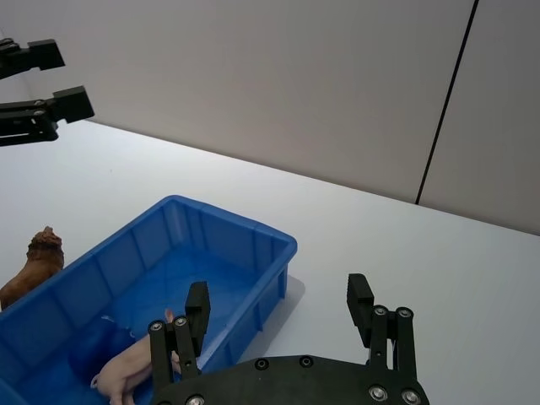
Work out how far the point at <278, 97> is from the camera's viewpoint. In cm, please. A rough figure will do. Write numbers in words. fifty-three centimetres
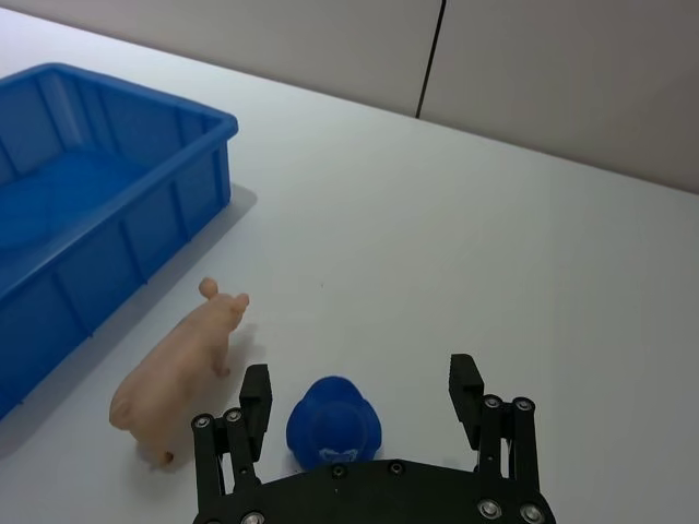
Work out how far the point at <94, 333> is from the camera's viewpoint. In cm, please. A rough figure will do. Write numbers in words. twenty-six centimetres
